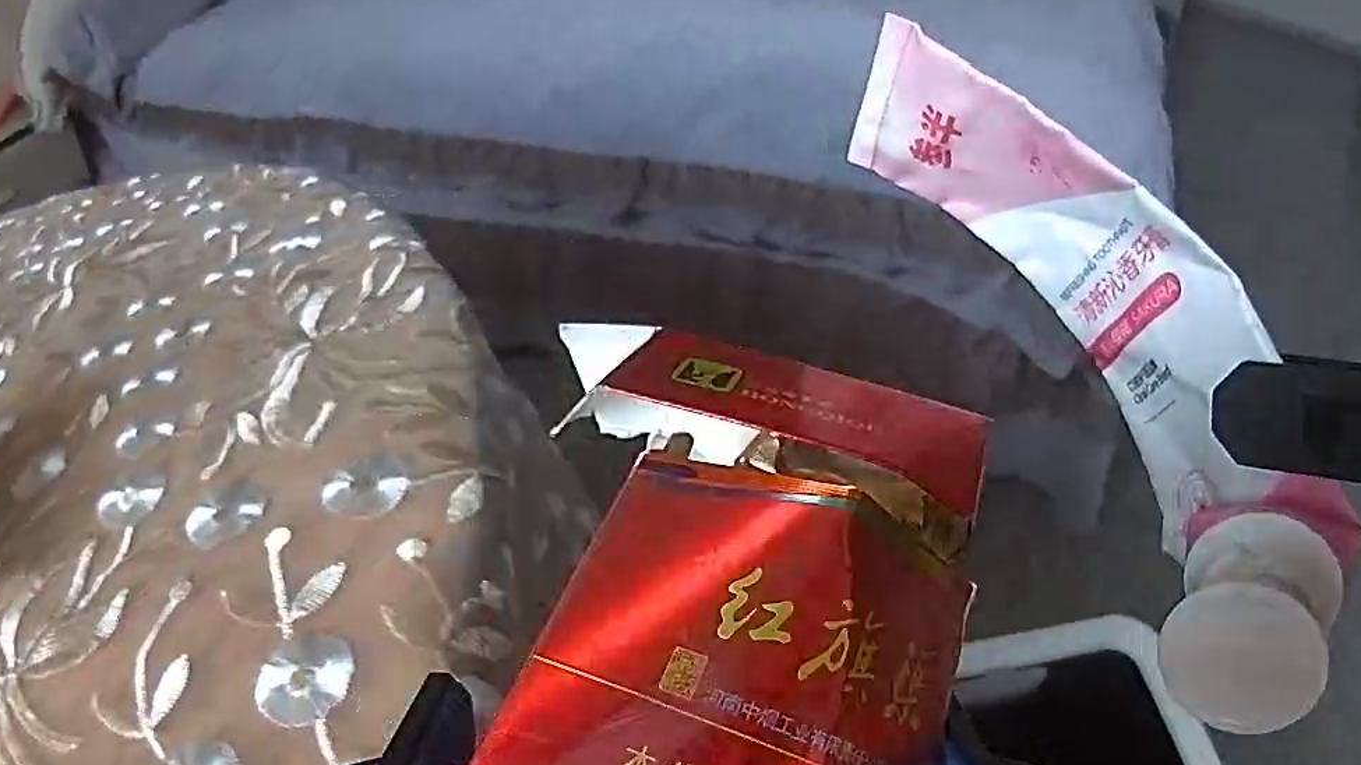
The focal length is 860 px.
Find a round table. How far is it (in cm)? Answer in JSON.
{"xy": [144, 418], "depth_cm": 25.1}
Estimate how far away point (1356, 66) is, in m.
2.631
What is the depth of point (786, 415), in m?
0.111
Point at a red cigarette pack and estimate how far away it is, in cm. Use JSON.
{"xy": [744, 669], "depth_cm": 9.0}
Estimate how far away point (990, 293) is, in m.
0.698
